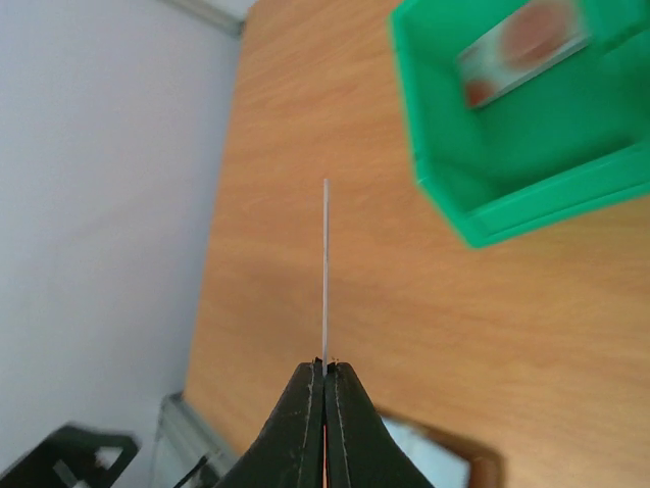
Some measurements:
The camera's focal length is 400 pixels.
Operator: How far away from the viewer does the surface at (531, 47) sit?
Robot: 11.1 in.
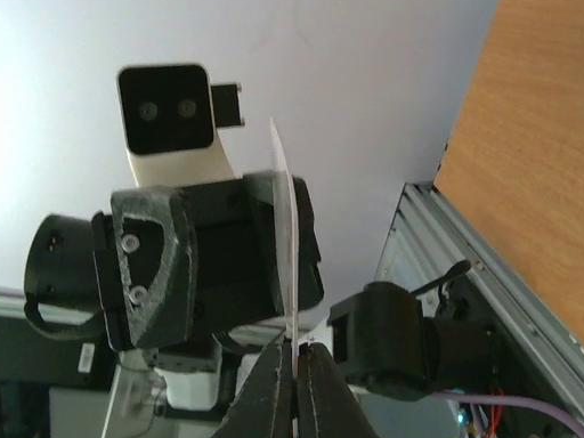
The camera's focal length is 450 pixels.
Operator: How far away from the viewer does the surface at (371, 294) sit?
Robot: 14.8 in.
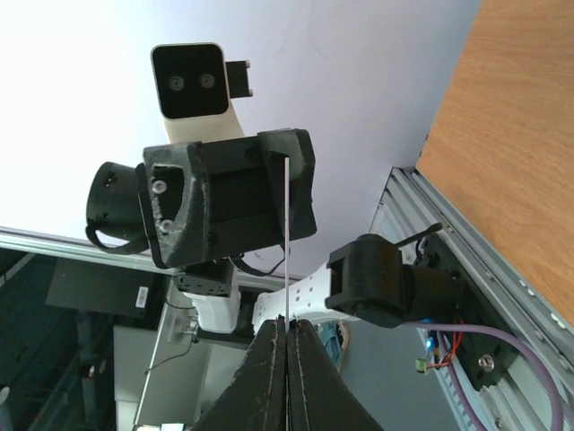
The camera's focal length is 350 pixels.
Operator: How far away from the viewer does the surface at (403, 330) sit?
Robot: 20.4 in.
